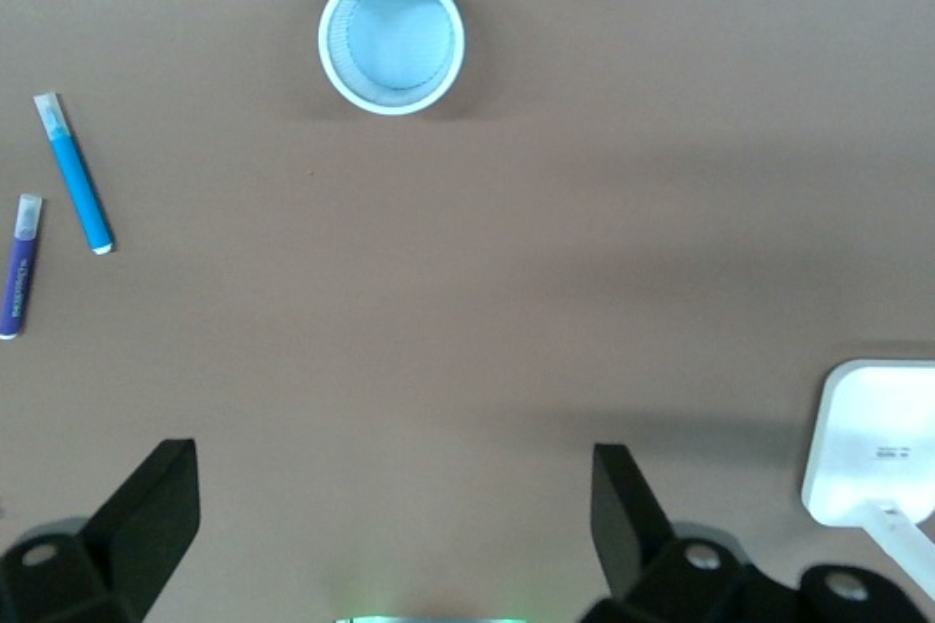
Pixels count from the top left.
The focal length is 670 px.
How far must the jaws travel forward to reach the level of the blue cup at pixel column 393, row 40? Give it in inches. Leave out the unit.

14.1

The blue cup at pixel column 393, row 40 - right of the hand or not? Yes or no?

No

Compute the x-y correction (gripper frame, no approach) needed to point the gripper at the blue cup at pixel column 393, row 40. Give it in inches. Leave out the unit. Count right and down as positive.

[-1.0, -5.9]

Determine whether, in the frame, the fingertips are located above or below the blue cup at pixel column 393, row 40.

Below

